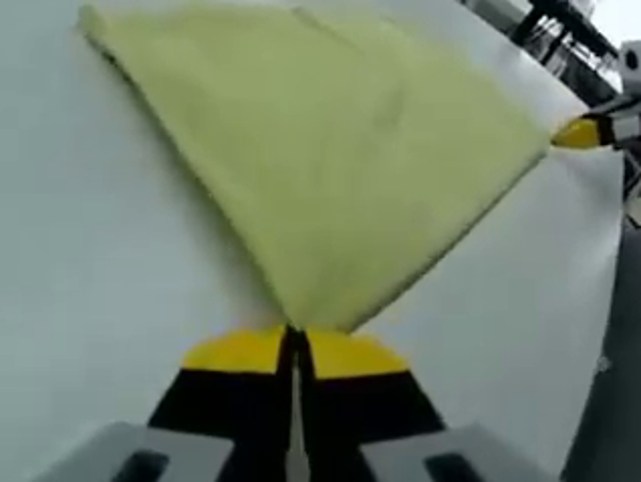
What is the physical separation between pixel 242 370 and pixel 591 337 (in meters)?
0.221

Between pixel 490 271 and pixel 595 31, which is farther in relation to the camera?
pixel 595 31

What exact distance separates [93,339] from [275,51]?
20.5 centimetres

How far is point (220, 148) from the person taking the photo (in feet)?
0.557

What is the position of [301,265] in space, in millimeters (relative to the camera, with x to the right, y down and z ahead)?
(-7, 9, 153)

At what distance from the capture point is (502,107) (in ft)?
1.260

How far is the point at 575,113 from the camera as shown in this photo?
0.592 m

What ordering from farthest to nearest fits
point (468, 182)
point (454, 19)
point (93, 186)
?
1. point (454, 19)
2. point (468, 182)
3. point (93, 186)

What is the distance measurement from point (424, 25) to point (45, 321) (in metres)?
0.531

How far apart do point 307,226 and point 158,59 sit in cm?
11.6

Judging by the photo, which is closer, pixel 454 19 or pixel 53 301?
pixel 53 301

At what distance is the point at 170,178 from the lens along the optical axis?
0.161m

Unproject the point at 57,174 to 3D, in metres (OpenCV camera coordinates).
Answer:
(-0.098, -0.021, 0.136)

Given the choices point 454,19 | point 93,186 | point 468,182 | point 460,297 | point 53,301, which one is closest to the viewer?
point 53,301

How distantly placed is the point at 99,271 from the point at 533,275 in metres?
0.223

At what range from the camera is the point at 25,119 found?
0.140m

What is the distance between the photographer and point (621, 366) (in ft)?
0.685

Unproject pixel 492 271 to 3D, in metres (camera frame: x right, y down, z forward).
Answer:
(0.092, 0.019, 0.215)

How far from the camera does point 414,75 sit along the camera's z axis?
32.2 cm

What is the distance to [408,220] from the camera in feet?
0.641

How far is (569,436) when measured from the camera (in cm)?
16.4

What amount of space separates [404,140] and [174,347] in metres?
0.171

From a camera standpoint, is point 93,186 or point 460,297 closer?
point 93,186
